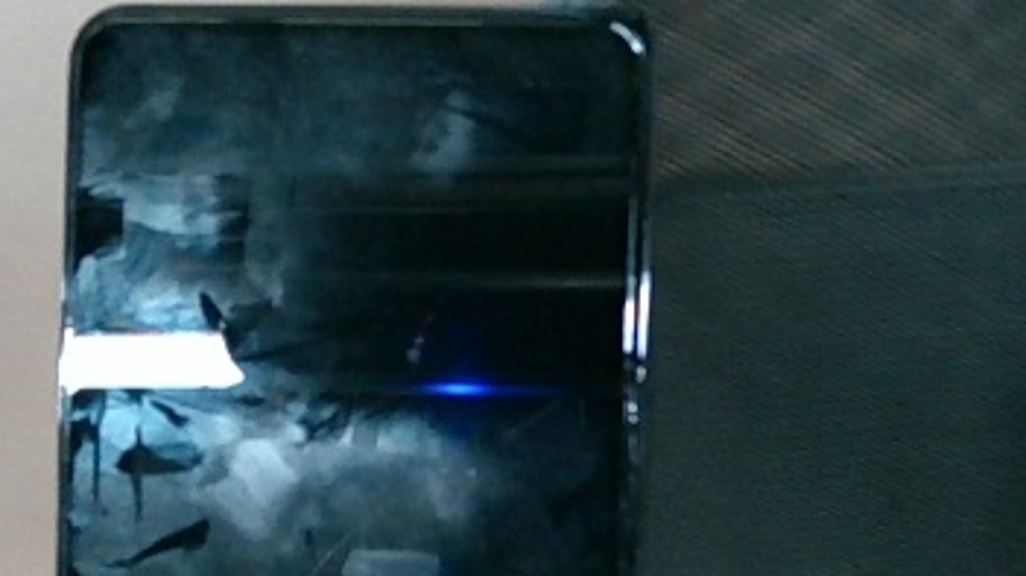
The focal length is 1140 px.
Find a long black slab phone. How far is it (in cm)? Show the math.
Position in the image: (352, 404)
Edges: (59, 509), (632, 516)
Span in pixels = √((632 - 59)² + (516 - 509)²) = 573 px
True span ≈ 6.6 cm
Distance from the camera = focal length × true span / span in pixels = 1140 × 6.6 / 573 = 13.1 cm
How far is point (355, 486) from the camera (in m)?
0.129
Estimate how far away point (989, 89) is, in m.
0.408
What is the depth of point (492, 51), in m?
0.129
